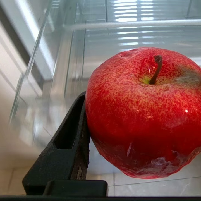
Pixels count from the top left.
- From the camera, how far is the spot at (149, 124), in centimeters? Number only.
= 7
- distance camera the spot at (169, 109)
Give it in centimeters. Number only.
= 7
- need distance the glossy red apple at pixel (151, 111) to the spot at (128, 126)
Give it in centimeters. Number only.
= 1
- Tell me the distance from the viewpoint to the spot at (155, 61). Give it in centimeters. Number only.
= 9
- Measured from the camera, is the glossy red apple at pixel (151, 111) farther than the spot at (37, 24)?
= no
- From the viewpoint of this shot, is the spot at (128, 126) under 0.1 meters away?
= yes
